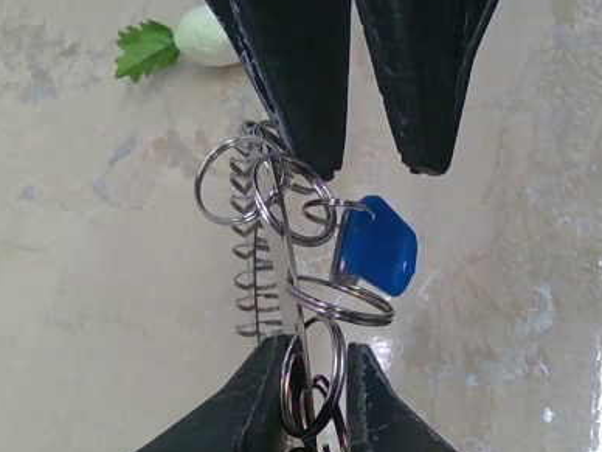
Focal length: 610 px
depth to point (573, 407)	15 inches.
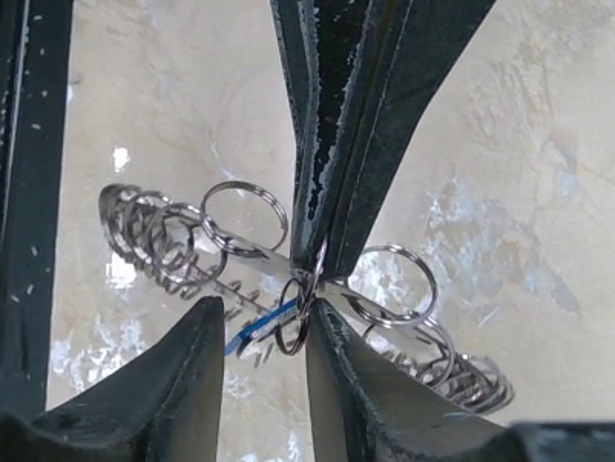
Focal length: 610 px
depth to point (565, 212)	16 inches.
